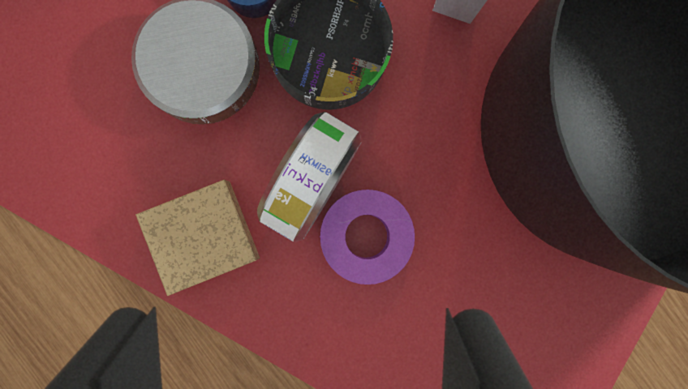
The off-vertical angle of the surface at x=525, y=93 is 2°.
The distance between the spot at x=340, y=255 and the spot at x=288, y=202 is 3.1 in.
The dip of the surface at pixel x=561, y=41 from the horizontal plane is 0°.
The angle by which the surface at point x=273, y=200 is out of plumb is 54°.
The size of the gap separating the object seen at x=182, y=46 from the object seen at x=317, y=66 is 0.3 in.
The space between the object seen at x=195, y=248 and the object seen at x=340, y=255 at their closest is 1.8 in.
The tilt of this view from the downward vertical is 3°.
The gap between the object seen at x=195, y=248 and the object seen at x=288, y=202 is 0.7 in.
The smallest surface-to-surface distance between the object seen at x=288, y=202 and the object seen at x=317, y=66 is 0.4 in.
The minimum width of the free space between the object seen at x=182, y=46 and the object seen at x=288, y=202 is 2.1 in.
